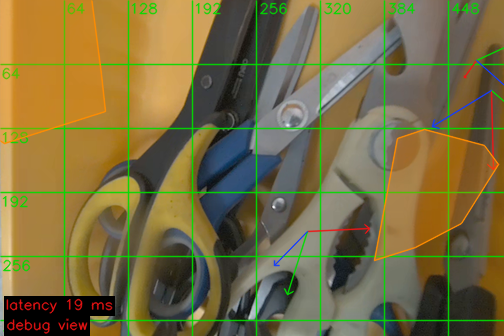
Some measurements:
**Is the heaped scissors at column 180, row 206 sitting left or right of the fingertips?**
left

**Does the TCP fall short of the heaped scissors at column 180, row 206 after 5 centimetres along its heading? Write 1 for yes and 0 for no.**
0

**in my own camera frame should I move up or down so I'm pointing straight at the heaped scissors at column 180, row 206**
up

